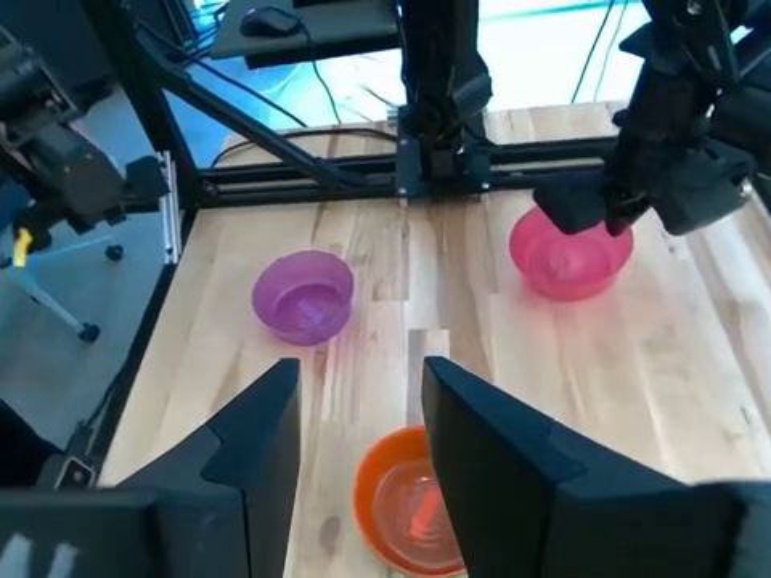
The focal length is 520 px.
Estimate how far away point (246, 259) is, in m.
0.708
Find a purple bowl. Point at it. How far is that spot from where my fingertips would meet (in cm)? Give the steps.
Where the fingertips would meet: at (369, 377), depth ≈ 10.9 cm
Purple bowl: at (302, 291), depth ≈ 65.0 cm
Forward = object depth − fingertip depth = 65.0 − 10.9 = 54.1 cm
Right of the fingertips ≈ -3.0 cm
Down from the fingertips ≈ -1.6 cm
Straight-line distance = √(forward² + right² + down²) = √(54.1² + (-3.0)² + (-1.6)²) = 54.2 cm
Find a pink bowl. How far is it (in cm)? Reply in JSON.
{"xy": [571, 264], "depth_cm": 58.7}
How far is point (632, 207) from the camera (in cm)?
46.6
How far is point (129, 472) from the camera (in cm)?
53.8
